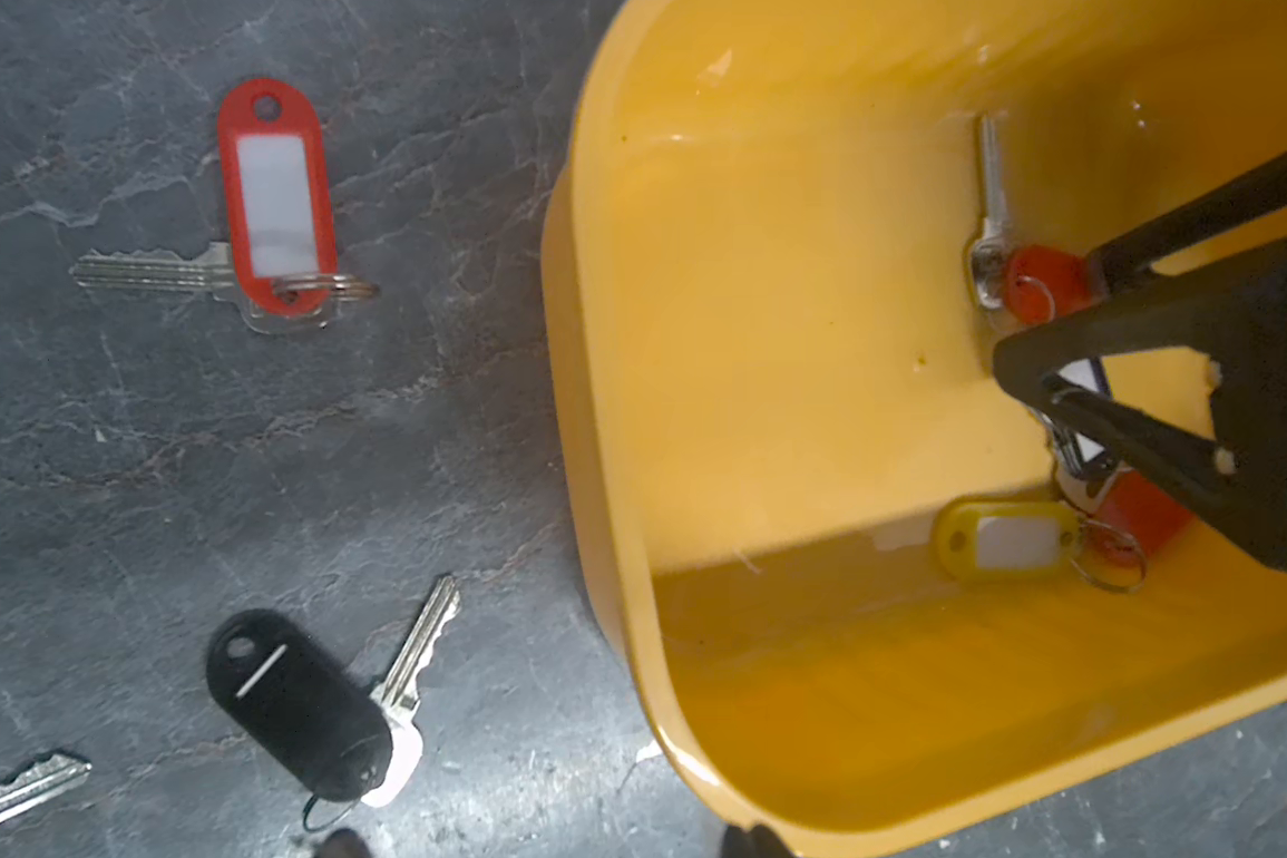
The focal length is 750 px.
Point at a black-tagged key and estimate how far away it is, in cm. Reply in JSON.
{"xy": [275, 676], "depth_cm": 17.0}
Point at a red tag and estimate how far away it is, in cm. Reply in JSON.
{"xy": [275, 175], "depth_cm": 16.8}
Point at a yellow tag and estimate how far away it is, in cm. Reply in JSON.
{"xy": [995, 537], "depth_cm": 22.1}
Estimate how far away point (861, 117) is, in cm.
20.7
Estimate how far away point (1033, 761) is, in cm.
15.6
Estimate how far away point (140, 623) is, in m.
0.17
